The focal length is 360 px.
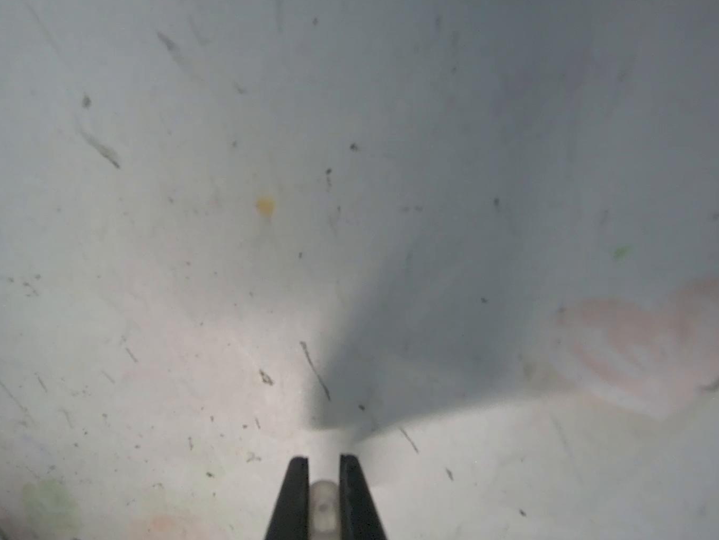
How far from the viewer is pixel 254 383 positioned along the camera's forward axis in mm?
102

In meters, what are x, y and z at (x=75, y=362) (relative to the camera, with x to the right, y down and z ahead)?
(-0.095, 0.029, 0.108)

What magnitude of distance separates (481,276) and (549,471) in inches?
2.27

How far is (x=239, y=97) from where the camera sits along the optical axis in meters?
0.072

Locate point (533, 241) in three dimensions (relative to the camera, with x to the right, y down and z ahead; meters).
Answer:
(0.035, -0.005, 0.078)

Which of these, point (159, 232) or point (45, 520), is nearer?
point (159, 232)

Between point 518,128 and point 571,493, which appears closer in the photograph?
point 518,128

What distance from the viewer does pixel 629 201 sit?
74 mm

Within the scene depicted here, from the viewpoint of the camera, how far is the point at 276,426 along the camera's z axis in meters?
0.108

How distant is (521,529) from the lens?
0.113 meters

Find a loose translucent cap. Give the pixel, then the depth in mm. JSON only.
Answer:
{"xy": [323, 505], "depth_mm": 84}

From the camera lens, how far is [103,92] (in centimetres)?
7.3

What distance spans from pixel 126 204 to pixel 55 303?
0.045 meters

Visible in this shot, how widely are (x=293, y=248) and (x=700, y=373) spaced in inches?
3.61

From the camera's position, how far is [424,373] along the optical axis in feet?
0.310

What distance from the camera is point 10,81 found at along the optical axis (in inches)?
2.90

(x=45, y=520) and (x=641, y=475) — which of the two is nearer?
(x=641, y=475)
